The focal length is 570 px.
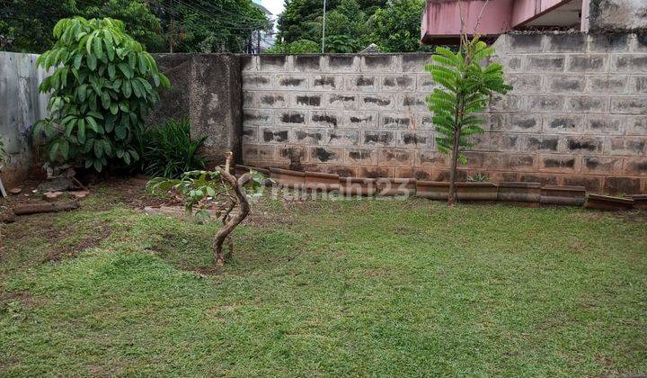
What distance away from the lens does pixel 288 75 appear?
6738 mm

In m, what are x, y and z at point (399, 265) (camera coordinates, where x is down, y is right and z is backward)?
(0.54, 0.54, -4.04)

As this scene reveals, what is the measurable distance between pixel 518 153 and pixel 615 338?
348 centimetres

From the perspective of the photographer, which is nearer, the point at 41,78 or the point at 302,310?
the point at 302,310

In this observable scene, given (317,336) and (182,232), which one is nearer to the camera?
(317,336)

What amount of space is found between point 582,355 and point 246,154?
4943mm

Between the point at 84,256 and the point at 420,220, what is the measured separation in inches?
115

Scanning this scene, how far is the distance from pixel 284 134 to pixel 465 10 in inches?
278

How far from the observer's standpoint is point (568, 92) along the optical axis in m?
5.94

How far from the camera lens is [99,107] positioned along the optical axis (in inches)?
241

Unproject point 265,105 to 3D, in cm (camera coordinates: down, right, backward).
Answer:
(-100, -70, -687)

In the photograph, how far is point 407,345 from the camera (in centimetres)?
283

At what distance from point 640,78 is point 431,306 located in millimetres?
3987

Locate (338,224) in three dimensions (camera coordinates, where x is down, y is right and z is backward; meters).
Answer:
(0.32, 0.14, -5.19)

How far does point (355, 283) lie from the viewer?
365 centimetres

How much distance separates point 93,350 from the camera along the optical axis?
2.72 meters

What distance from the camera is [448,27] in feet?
40.4

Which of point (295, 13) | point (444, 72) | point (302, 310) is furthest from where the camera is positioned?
point (295, 13)

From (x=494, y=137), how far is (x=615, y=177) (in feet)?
4.31

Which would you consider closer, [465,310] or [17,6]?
[465,310]

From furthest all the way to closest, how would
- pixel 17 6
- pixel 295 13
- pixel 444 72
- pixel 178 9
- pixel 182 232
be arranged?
pixel 295 13 > pixel 178 9 > pixel 17 6 > pixel 444 72 > pixel 182 232

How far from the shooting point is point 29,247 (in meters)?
4.27

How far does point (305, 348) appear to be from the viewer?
278cm
